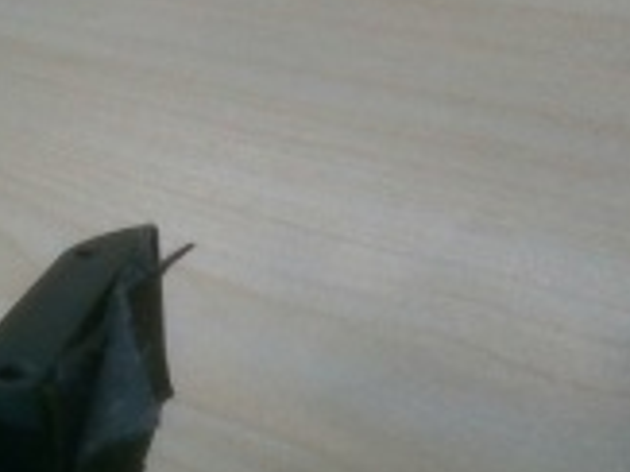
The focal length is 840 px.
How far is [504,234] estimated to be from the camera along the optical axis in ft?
0.441

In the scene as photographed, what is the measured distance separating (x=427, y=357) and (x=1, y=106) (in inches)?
4.19

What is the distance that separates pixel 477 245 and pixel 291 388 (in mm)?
37

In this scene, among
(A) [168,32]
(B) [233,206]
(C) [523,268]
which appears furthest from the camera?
(A) [168,32]

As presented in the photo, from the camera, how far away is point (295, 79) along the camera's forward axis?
15.9 centimetres

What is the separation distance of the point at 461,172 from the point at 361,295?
2.7cm

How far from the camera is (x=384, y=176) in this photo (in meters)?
0.145

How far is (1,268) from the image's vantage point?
0.161 meters

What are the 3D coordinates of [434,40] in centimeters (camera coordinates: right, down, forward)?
(2.2, -3.6, 15.4)

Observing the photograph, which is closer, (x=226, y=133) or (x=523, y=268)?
(x=523, y=268)

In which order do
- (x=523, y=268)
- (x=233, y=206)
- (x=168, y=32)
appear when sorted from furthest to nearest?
(x=168, y=32) → (x=233, y=206) → (x=523, y=268)

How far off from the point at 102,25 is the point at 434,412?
109 mm

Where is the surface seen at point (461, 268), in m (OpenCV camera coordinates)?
(0.024, 0.005, 0.134)

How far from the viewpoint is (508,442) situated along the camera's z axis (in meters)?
0.122

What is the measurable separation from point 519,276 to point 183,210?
62 millimetres

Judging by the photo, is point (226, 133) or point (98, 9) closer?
point (226, 133)

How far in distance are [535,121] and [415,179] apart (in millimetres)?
22

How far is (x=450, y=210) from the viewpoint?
0.139 m

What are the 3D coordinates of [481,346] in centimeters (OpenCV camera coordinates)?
(2.6, 1.7, 12.8)

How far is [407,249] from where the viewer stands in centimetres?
13.8

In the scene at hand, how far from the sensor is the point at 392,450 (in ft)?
0.413

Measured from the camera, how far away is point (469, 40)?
151 millimetres
